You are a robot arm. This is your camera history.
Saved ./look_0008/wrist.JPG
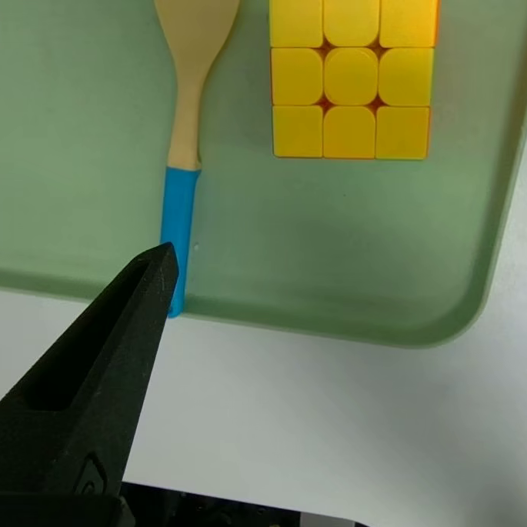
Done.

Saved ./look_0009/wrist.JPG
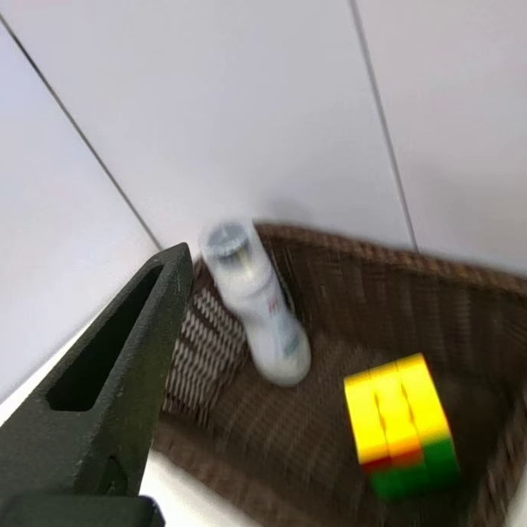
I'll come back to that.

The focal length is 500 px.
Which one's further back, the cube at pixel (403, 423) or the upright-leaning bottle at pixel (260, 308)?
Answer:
the upright-leaning bottle
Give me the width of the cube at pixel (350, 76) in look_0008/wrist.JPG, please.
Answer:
roughly 0.018 m
